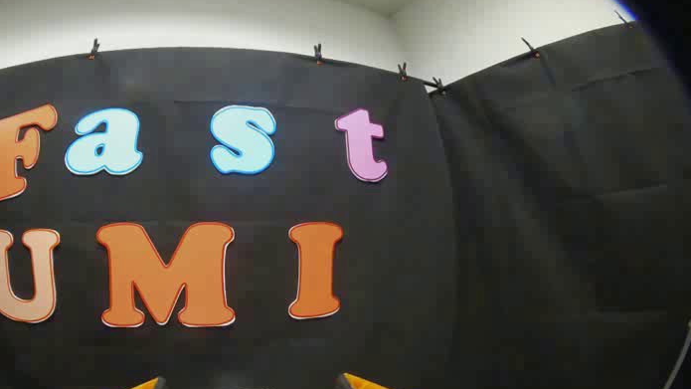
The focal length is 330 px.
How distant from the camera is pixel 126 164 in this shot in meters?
0.690

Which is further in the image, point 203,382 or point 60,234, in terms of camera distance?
point 203,382

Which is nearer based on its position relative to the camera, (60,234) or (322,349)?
(60,234)

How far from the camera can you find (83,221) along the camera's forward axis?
60.1 centimetres

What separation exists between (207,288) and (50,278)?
1.381 feet

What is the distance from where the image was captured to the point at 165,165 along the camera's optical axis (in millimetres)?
736

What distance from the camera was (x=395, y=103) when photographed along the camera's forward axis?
117.3 centimetres

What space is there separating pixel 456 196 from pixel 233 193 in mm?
805

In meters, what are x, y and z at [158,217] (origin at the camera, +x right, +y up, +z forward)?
(-0.448, -0.053, 0.694)

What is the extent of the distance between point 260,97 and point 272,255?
529 millimetres

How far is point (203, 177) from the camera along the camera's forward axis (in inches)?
30.42

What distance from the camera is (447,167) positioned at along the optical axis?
1217 mm

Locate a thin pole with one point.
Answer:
(680,365)

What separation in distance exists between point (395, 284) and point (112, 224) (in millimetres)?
819

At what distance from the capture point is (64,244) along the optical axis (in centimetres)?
56.3

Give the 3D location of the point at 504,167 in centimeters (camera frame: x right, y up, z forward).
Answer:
(58.3, 13.2, 107.6)

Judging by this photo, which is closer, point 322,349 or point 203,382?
point 203,382

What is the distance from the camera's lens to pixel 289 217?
85.1 centimetres
